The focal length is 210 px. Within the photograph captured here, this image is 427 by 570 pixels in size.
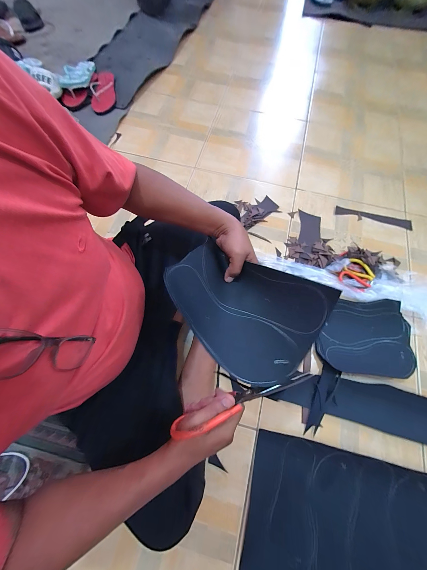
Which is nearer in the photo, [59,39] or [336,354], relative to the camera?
[336,354]

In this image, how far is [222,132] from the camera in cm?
87.8

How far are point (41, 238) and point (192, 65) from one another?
4.717 feet

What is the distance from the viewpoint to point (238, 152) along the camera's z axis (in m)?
0.813

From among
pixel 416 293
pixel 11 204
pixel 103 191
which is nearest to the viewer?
pixel 11 204

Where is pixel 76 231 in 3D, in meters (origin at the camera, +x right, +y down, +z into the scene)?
(-0.156, -0.061, 0.235)

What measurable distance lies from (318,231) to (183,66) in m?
1.186

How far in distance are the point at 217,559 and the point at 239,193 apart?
0.957 m

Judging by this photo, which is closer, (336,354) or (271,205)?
(336,354)

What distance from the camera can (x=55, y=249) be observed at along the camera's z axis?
21.4 centimetres

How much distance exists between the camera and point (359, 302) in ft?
2.002

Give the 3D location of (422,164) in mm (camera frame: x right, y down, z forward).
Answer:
(824, -474, 817)

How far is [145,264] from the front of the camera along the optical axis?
505 millimetres

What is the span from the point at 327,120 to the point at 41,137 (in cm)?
116.9

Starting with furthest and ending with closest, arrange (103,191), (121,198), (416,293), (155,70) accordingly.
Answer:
(155,70)
(416,293)
(121,198)
(103,191)

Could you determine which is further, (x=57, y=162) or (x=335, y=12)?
(x=335, y=12)

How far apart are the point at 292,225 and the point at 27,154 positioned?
703 millimetres

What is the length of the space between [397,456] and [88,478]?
25.56 inches

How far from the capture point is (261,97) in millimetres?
988

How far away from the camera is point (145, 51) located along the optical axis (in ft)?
3.472

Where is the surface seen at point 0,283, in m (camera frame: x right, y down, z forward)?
(-0.174, -0.001, 0.170)

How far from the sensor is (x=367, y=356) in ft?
1.858

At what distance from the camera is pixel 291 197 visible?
0.751 meters
